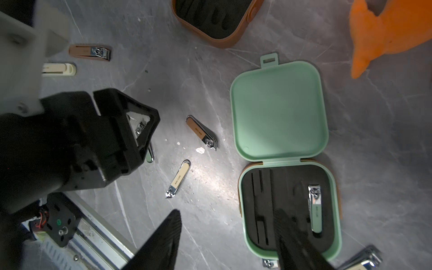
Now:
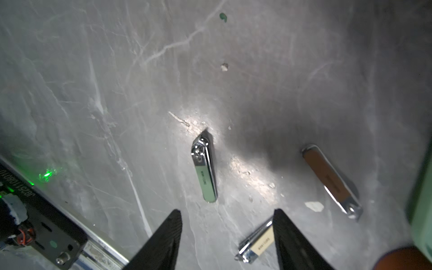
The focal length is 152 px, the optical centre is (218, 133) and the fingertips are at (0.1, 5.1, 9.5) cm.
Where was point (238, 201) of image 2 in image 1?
[164, 158]
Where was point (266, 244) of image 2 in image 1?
[179, 180]
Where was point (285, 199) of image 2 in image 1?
[186, 150]
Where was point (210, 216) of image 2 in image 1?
[152, 173]
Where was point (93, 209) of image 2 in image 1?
[87, 190]
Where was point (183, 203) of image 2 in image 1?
[137, 169]
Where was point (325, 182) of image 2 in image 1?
[195, 132]
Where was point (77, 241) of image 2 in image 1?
[74, 215]
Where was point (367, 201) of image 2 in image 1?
[222, 140]
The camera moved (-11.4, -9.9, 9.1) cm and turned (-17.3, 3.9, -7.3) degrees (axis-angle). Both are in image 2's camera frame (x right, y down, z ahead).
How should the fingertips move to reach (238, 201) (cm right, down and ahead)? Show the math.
Match in image 1: (164, 158)
Lens distortion: small
Corrected for the turn = (164, 158) rotated by (17.3, -3.9, 7.3) degrees = (152, 104)
Parallax in y = 104 - 201 = -97 px
Pixels from centre = 104 - 133 = -29 px
Depth = (focal length * move down - pixels from centre * move ahead) / parallax = (152 * (-9.9) - (-29) * 9.1) / (-97) = (-1504.8 - (-263.9)) / (-97) = -1240.9 / (-97) = 12.8 cm
Right of the camera: about 1.6 cm
Down from the camera: about 5.4 cm
Offset = (right, down, depth) - fingertips = (1.6, 5.4, 12.8) - (0.1, 5.1, 9.5) = (1.5, 0.3, 3.3) cm
Between the fingers? no
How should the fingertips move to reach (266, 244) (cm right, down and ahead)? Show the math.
Match in image 1: (179, 180)
Lens distortion: small
Corrected for the turn = (179, 180) rotated by (17.3, -3.9, 7.3) degrees = (167, 127)
Parallax in y = 127 - 244 = -117 px
Pixels from centre = 127 - 133 = -6 px
Depth = (focal length * move down - pixels from centre * move ahead) / parallax = (152 * (-9.9) - (-6) * 9.1) / (-117) = (-1504.8 - (-54.6)) / (-117) = -1450.2 / (-117) = 12.4 cm
Right of the camera: about 3.8 cm
Down from the camera: about 8.5 cm
Offset = (right, down, depth) - fingertips = (3.8, 8.5, 12.4) - (0.1, 5.1, 9.5) = (3.7, 3.4, 2.9) cm
Between the fingers? no
